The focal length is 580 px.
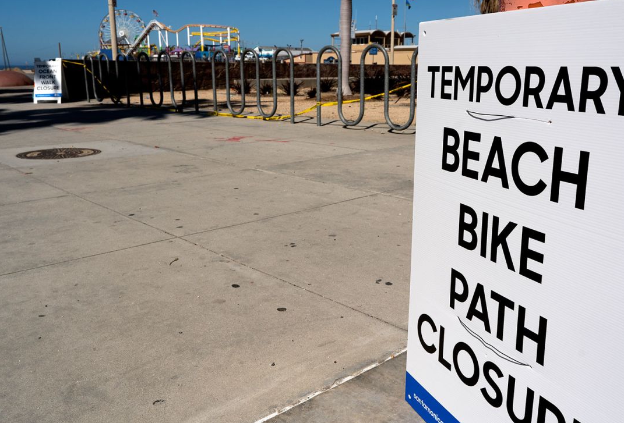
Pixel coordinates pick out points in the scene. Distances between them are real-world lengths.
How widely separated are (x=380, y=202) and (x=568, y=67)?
4021 millimetres

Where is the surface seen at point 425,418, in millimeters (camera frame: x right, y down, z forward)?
(436, 797, 2223)

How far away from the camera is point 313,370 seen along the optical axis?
261 centimetres

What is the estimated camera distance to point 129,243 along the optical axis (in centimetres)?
437

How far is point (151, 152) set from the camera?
27.6 feet

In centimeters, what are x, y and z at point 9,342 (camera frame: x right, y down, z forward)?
(-151, 66, 290)

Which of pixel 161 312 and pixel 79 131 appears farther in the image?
pixel 79 131

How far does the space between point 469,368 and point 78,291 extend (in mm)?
2496

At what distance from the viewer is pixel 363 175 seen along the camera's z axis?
21.8 ft

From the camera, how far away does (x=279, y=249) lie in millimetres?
4208

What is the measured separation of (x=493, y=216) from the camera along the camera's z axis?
5.74 feet

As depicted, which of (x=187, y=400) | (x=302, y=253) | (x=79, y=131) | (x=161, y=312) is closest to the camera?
(x=187, y=400)

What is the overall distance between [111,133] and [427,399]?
31.2ft

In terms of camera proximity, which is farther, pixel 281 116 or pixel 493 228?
pixel 281 116

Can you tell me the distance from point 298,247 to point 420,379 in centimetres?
212

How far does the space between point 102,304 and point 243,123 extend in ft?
29.2

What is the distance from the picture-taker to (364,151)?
8.29 m

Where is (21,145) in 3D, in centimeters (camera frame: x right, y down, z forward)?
(-456, -103, 917)

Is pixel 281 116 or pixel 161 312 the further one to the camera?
pixel 281 116

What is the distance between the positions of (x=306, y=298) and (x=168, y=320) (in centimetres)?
79

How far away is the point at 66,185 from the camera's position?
6.31 m

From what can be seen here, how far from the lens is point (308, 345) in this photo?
284 centimetres

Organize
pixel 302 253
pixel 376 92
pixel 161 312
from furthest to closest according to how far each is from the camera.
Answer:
pixel 376 92, pixel 302 253, pixel 161 312
